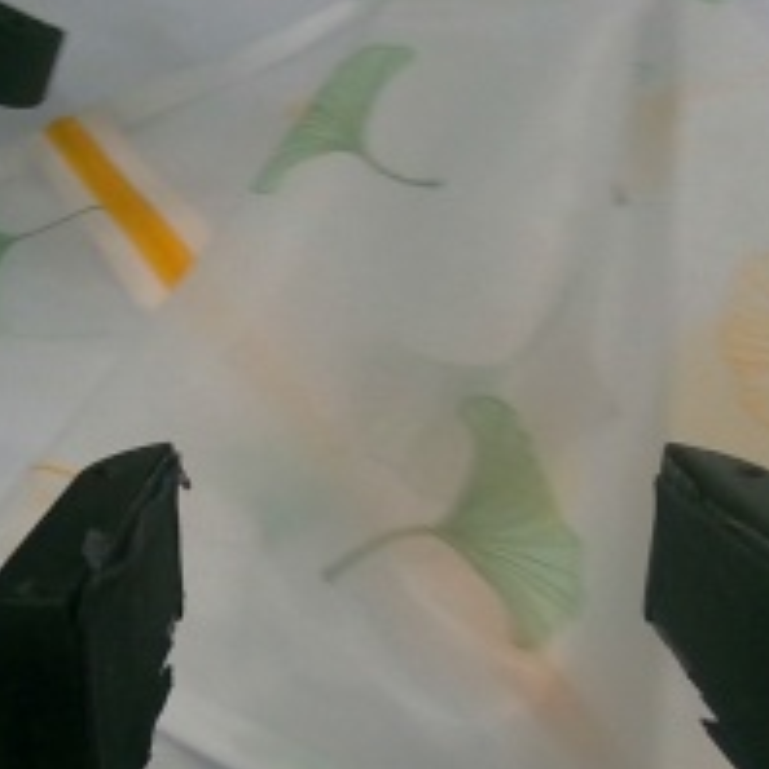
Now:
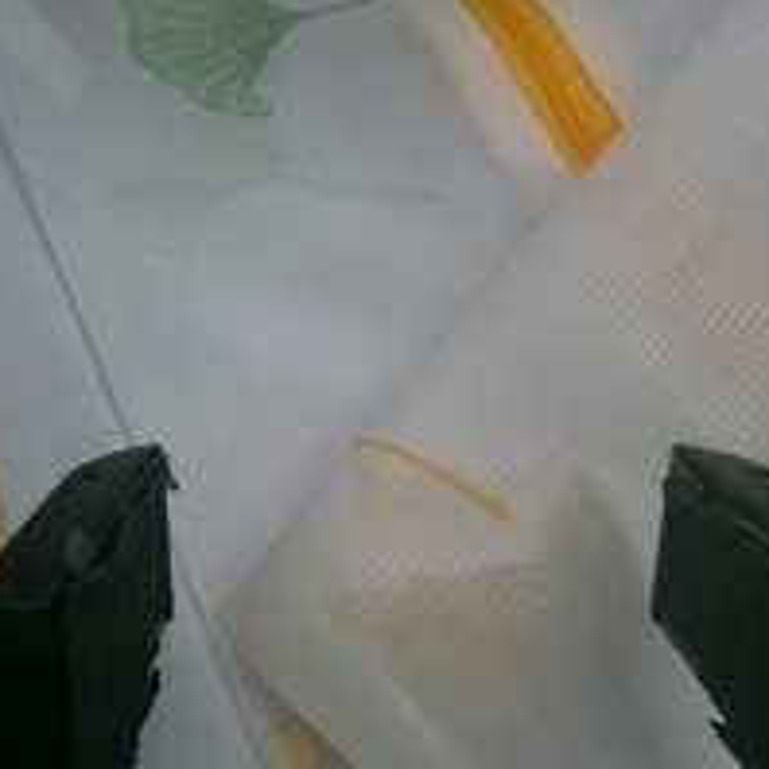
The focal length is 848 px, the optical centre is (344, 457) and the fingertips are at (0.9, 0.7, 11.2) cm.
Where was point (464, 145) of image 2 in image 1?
[118, 302]
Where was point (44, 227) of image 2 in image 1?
out of view
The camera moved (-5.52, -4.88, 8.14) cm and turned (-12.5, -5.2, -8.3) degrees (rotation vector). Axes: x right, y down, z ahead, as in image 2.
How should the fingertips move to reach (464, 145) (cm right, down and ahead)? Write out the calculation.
Same point in image 1: (118, 302)
Lens distortion: small
Without the rotation = (118, 302) rotated by (12.5, 5.2, 8.3) degrees = (225, 77)
Parallax in x = 225 - 464 = -239 px
Pixels from centre = 225 - 344 = -119 px
Depth = (focal length × move right - pixels from centre × move ahead) / parallax = (848 × (-5.52) - (-119) × 8.14) / (-239) = (-4680.96 - (-968.66)) / (-239) = -3712.3 / (-239) = 15.5 cm
Right of the camera = (x - centre x) × depth / focal length = (464 - 344) × 15.5 / 848 = 2.2 cm
Down from the camera = (y - centre y) × depth / focal length = (145 - 457) × 15.5 / 848 = -5.7 cm
Offset = (right, down, depth) - fingertips = (2.2, -5.7, 15.5) - (0.9, 0.7, 11.2) = (1.3, -6.4, 4.3) cm
Between the fingers? no
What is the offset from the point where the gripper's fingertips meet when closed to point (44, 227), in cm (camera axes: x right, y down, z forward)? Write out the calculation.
Same point in image 1: out of view, so can't triangulate
Depth ≈ 15.1 cm
Right of the camera = (x - centre x) × depth / focal length = (44 - 344) × 15.1 / 848 = -5.3 cm
Down from the camera = (y - centre y) × depth / focal length = (227 - 457) × 15.1 / 848 = -4.1 cm
Offset = (right, down, depth) - fingertips = (-5.3, -4.1, 15.1) - (0.9, 0.7, 11.2) = (-6.2, -4.8, 3.9) cm
Between the fingers? no
